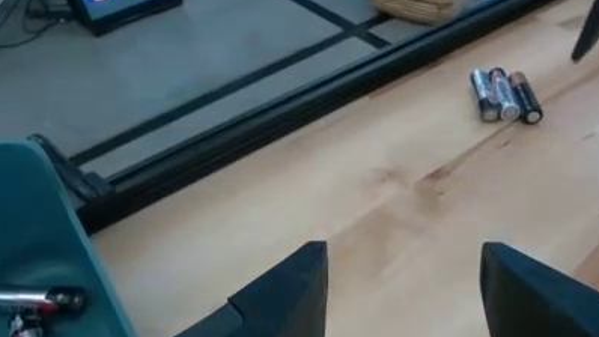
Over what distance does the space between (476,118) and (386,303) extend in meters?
0.17

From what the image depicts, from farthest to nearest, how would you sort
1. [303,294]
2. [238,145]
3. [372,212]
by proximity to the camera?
1. [238,145]
2. [372,212]
3. [303,294]

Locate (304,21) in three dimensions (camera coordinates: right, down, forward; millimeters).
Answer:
(33, -672, 2270)

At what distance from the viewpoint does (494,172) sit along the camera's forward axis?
300mm

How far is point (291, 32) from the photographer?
2.21 meters

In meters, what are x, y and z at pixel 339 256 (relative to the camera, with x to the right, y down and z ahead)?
(0.023, 0.049, 0.269)

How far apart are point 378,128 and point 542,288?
0.28 m

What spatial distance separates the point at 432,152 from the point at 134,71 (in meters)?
2.00

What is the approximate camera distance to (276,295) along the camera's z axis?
7.8cm

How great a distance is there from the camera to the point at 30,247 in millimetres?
274

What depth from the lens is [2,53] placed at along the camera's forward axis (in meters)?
2.39

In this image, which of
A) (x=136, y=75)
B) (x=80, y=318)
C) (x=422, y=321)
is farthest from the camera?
(x=136, y=75)

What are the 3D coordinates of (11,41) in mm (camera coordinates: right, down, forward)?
(-1327, -590, 2462)

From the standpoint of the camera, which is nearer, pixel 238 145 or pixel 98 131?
pixel 238 145

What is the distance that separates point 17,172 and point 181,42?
2.12m

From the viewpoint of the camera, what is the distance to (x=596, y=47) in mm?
390

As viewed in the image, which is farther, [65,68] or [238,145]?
[65,68]

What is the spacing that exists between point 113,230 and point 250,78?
171.1cm

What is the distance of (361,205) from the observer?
0.29 metres

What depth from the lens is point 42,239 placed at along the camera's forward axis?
27.3 centimetres

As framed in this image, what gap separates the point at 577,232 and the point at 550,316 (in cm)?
22.3

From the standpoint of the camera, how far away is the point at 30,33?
249.4 centimetres

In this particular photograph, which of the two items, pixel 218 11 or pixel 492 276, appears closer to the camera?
pixel 492 276
